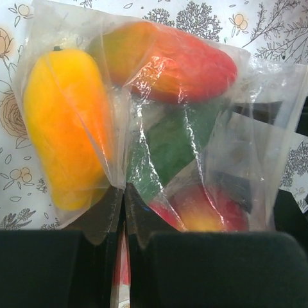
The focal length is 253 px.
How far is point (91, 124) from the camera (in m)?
0.165
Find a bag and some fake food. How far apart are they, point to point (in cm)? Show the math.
Bag: pixel (150, 128), depth ≈ 20.1 cm
Fake food: pixel (63, 125), depth ≈ 16.4 cm
Gap in the image plane ≈ 6.0 cm
Depth gap = 20.1 - 16.4 = 3.7 cm
Total distance = sqrt(gap in the image plane^2 + depth gap^2) = sqrt(6.0^2 + 3.7^2) = 7.0 cm
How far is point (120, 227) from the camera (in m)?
0.081
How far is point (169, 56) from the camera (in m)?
0.186
